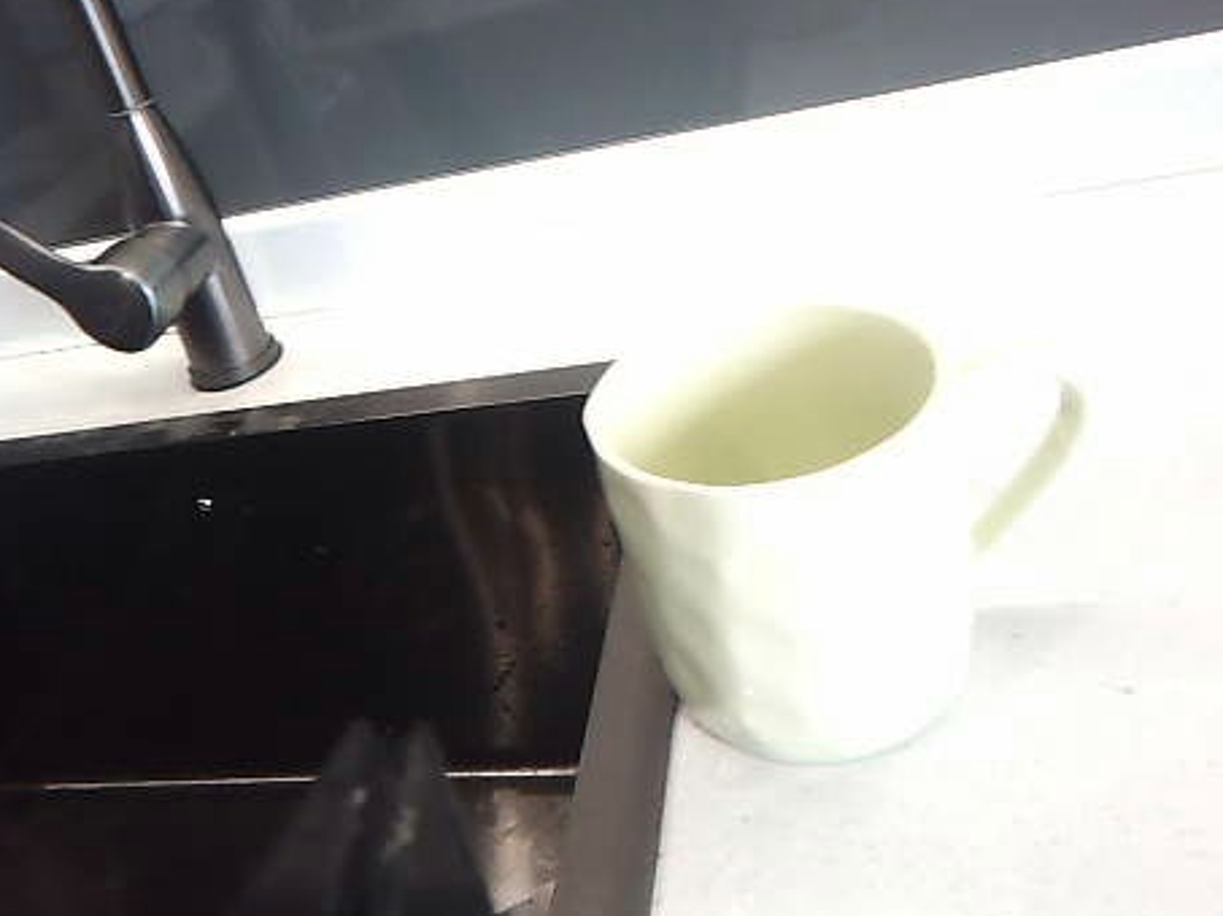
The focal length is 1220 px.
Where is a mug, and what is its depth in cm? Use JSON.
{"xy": [784, 609], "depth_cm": 28.7}
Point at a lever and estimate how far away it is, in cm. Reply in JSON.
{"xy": [125, 293], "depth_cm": 53.3}
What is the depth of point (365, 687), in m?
0.596
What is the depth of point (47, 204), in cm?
69.4
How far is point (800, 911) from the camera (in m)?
0.278
